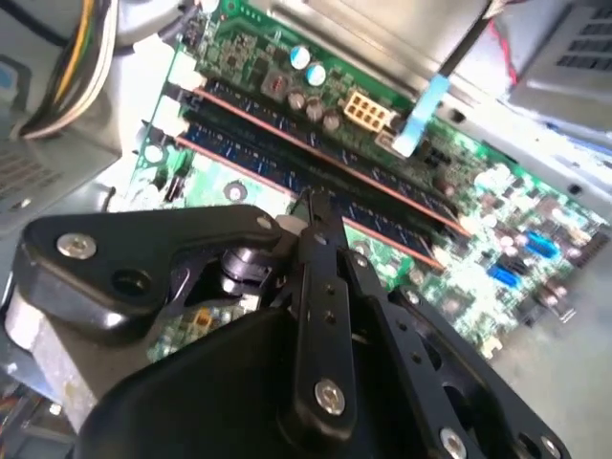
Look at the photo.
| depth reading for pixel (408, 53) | 0.180 meters. |
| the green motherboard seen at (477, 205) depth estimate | 0.201 meters. |
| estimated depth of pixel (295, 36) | 0.161 meters. |
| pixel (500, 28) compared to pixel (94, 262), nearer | Pixel (94, 262). |
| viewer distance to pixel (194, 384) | 0.061 meters. |
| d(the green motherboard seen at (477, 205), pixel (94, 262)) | 0.187 meters. |
